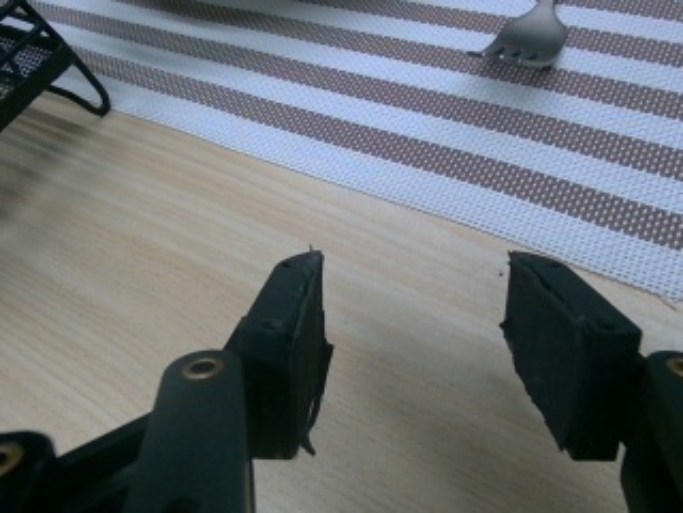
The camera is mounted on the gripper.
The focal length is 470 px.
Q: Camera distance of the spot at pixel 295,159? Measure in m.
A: About 0.164 m from the camera.
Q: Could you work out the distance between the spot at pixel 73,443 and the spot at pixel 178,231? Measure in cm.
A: It's about 6.9 cm.
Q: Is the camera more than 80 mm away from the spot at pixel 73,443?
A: yes
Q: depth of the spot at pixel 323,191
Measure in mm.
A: Looks like 155 mm.
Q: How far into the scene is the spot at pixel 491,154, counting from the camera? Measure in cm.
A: 14.5 cm or so.
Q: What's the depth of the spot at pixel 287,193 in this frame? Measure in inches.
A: Roughly 6.2 in from the viewpoint.
